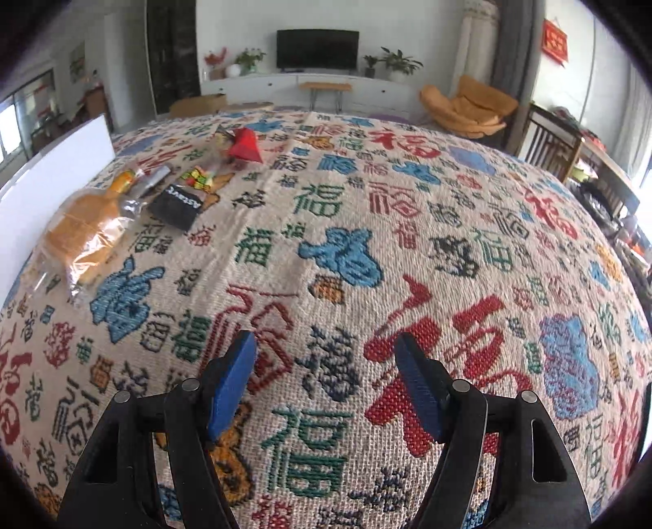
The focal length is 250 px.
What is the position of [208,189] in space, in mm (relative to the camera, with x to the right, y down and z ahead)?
(-116, -82, 228)

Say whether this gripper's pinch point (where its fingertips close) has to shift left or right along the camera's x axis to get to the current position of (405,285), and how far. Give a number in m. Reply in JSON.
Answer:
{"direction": "right", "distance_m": 0.057}

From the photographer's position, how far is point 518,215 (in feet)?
0.811

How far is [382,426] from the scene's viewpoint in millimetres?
107

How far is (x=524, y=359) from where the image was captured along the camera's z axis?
0.419ft

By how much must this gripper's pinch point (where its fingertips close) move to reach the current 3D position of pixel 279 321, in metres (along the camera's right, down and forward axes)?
(-0.026, -0.006, 0.015)

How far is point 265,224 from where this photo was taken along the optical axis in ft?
0.663

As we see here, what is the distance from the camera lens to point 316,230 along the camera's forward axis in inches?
7.87

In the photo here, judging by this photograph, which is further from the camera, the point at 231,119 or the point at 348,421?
the point at 231,119

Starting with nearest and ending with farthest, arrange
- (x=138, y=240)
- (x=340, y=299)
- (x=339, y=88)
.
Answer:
(x=340, y=299) < (x=138, y=240) < (x=339, y=88)

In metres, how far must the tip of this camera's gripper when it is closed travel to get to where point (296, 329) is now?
0.019

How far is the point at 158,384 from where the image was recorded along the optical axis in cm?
11.2

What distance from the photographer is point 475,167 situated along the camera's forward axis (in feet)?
1.075

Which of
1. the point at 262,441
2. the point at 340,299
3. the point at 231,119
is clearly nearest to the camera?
the point at 262,441

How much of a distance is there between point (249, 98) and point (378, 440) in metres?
3.026

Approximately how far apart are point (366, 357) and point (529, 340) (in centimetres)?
13.3

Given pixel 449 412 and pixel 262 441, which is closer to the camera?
pixel 449 412

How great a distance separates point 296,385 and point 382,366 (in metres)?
0.048

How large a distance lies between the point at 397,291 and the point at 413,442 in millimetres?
98

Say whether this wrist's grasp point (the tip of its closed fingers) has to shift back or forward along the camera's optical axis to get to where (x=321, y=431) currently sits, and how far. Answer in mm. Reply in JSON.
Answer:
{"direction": "back", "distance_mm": 25}

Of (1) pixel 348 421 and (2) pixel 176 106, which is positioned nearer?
(1) pixel 348 421

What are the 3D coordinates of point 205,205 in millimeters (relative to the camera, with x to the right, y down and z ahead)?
(-112, -62, 219)

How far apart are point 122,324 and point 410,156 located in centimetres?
38.2

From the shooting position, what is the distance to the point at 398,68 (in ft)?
6.229

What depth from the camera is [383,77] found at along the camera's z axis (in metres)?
2.032

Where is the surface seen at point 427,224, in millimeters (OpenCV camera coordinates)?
(94, -41, 210)

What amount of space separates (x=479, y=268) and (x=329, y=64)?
9.390ft
